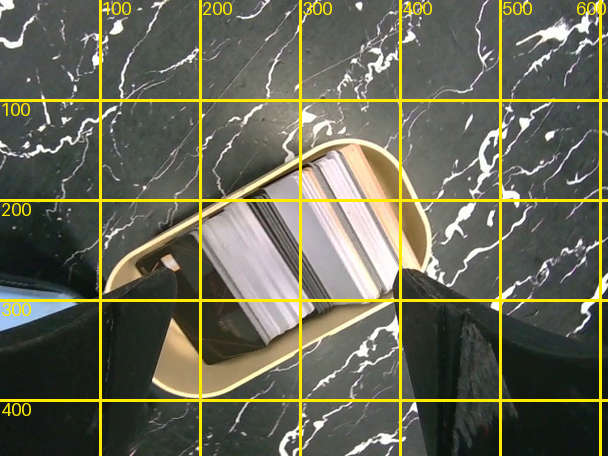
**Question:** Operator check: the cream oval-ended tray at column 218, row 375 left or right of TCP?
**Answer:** left

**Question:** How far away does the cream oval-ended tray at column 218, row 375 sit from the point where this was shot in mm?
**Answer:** 240

